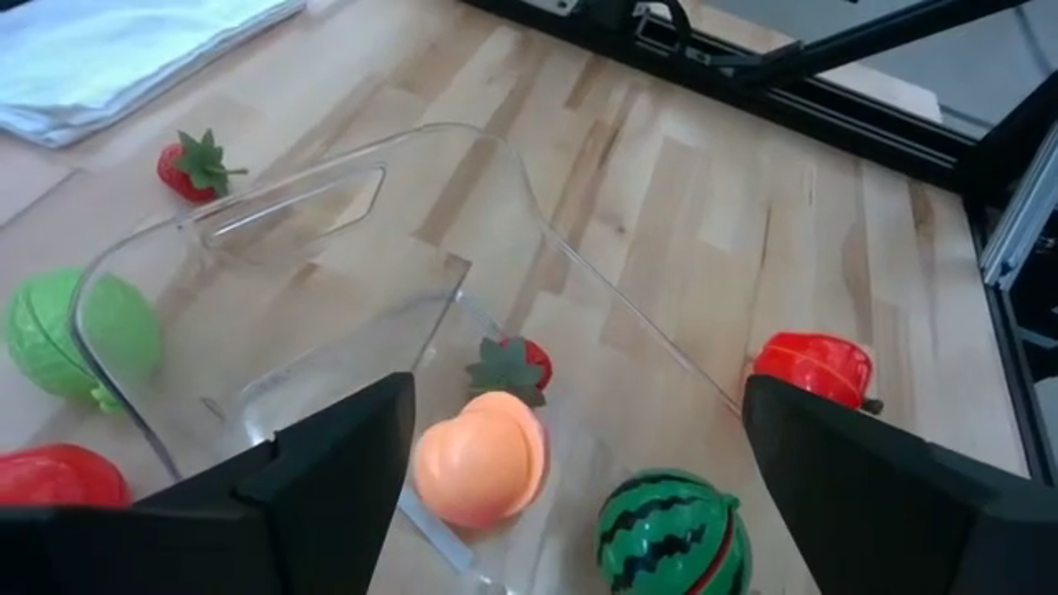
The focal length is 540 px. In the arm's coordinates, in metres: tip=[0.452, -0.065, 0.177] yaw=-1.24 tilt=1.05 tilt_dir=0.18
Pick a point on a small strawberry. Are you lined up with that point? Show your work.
Small strawberry: pixel (192, 172)
Going straight down, the gripper lands at: (465, 574)
Error right in the image ≈ -0.172 m
Error up in the image ≈ 0.186 m
Image right, in the arm's axes = (cos(yaw), sin(yaw)) = (cos(-1.24), sin(-1.24)) = (0.325, -0.946)
Image up, in the arm's axes = (-sin(yaw), cos(yaw)) = (0.946, 0.325)
Move = error right × image right + error up × image up = -0.172 × (0.325, -0.946) + 0.186 × (0.946, 0.325) = (0.120, 0.223) m
Goal = tip + move = (0.452, -0.065) + (0.120, 0.223) = (0.572, 0.158) m
Length of the move = √(0.120² + 0.223²) = 0.253 m
Lined up (within 0.02 m)? 0.253 ≥ 0.02, so no
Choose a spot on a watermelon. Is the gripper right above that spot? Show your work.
Watermelon: pixel (670, 539)
Going straight down, the gripper lands at: (465, 574)
Error right in the image ≈ 0.068 m
Error up in the image ≈ 0.003 m
Image right, in the arm's axes = (cos(yaw), sin(yaw)) = (cos(-1.24), sin(-1.24)) = (0.325, -0.946)
Image up, in the arm's axes = (-sin(yaw), cos(yaw)) = (0.946, 0.325)
Move = error right × image right + error up × image up = 0.068 × (0.325, -0.946) + 0.003 × (0.946, 0.325) = (0.025, -0.063) m
Goal = tip + move = (0.452, -0.065) + (0.025, -0.063) = (0.477, -0.128) m
Length of the move = √(0.025² + (-0.063)²) = 0.068 m
Lined up (within 0.02 m)? 0.068 ≥ 0.02, so no
